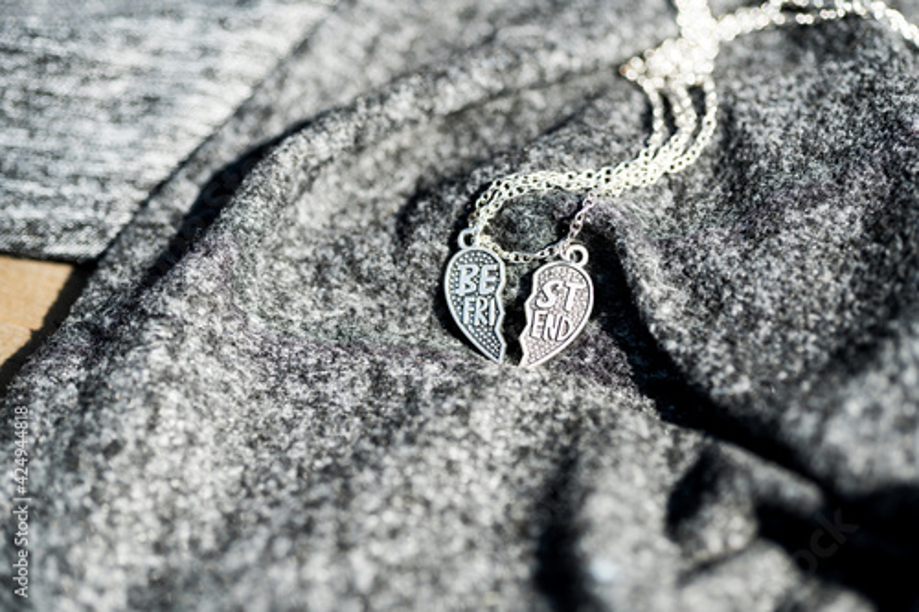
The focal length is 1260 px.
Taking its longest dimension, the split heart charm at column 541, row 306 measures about 0.028 meters.
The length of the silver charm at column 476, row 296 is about 0.025 meters.
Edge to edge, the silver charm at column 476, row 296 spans 0.011 meters.
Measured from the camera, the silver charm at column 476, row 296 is 0.245 meters away.
